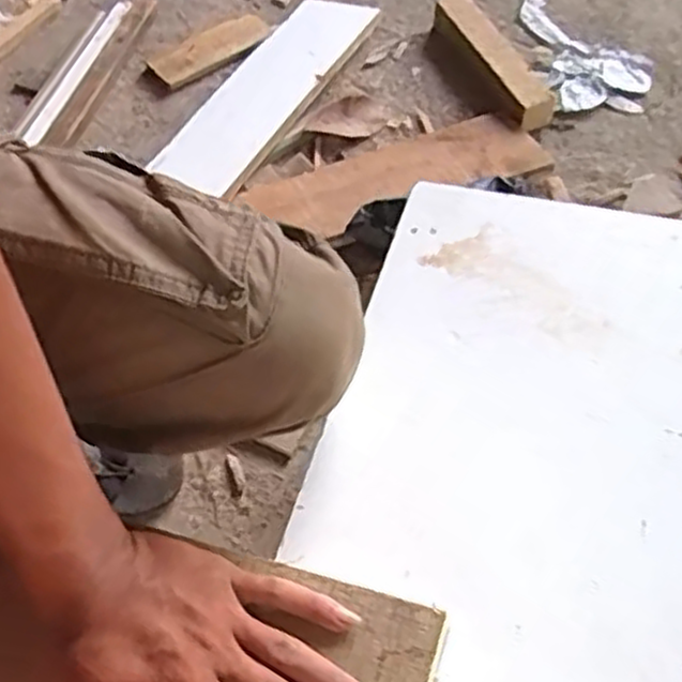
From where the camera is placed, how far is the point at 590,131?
101.4cm

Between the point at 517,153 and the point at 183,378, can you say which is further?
the point at 517,153

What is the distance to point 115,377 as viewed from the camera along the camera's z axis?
41.9 cm

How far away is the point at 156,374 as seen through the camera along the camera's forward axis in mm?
418

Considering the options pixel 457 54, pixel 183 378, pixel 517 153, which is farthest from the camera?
pixel 457 54

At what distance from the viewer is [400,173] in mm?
963

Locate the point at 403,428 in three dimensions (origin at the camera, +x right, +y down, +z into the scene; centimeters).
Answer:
(3.7, 5.3, 49.3)

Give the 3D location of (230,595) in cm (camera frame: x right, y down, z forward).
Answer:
(-5.5, 12.7, 39.9)

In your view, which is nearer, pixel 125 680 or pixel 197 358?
pixel 125 680

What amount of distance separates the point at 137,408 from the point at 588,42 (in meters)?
0.871

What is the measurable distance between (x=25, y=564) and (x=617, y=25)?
1076mm

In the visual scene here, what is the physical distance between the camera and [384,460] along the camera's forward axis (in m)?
0.485

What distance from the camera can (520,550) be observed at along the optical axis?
1.483ft

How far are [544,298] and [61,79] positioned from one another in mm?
830

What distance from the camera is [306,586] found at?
409 mm

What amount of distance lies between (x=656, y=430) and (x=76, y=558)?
32.5cm

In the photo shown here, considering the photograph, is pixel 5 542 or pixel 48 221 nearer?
pixel 5 542

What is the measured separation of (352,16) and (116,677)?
3.131ft

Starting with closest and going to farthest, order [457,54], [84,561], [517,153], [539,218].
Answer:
1. [84,561]
2. [539,218]
3. [517,153]
4. [457,54]

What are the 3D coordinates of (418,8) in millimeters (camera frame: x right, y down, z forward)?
(102, -447, 1139)

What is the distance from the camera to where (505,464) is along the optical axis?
477 millimetres

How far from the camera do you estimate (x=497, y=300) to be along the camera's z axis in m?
0.539

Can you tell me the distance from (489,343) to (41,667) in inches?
12.60
